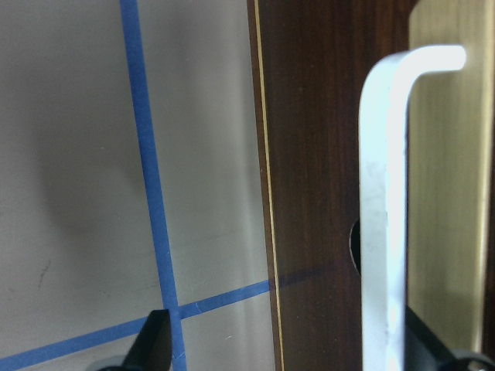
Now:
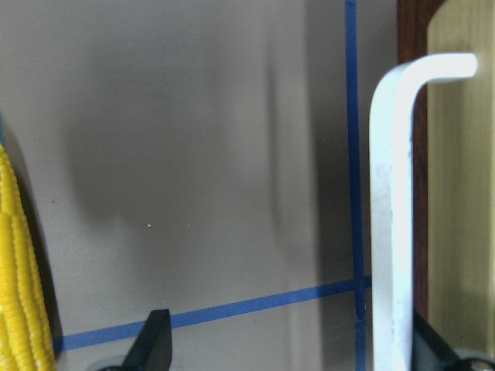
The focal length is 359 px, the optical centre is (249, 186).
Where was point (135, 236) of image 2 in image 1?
out of view
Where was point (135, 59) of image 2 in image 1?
out of view
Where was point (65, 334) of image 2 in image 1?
out of view
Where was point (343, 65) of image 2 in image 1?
[122, 52]
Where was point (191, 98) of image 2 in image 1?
out of view
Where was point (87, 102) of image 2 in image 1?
out of view
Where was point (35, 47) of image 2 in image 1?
out of view
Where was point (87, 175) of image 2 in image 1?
out of view
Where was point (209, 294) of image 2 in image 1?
out of view
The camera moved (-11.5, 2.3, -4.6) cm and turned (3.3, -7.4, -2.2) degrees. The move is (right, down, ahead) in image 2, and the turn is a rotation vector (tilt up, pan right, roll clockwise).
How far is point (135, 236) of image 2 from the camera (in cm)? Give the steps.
Match in image 1: out of view, so can't triangulate
Depth ≈ 23.7 cm
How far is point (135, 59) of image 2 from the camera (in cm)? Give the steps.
Match in image 1: out of view, so can't triangulate
Depth ≈ 22.6 cm
